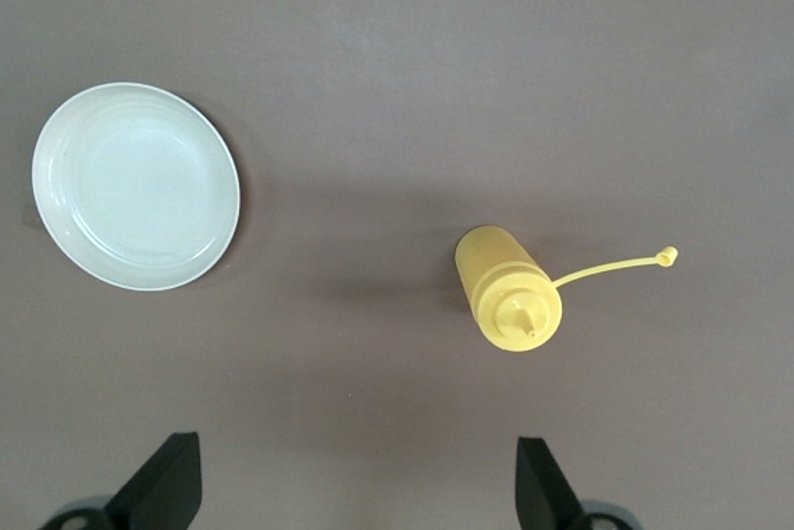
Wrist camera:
Input: Which is it in the photo: is the cream-white plate seen at (136, 189) up or down from the yellow squeeze bottle?
Output: up
Input: Is the yellow squeeze bottle sitting left or right of the cream-white plate seen at (136, 189) in the photo?
Output: right
Input: Is the cream-white plate seen at (136, 189) small enough across to fit between gripper fingers set to 10 inches?
Output: yep
